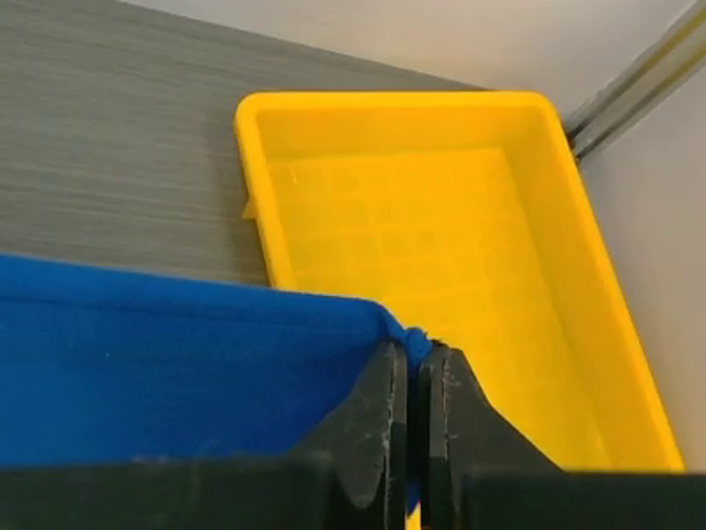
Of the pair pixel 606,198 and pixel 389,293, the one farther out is pixel 606,198.
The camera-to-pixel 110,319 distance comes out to 162 millimetres.
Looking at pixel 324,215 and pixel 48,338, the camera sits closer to pixel 48,338.
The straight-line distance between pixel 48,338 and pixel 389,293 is 343 millimetres.
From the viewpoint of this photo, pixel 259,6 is 517 millimetres away.
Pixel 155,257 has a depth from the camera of 452 millimetres.
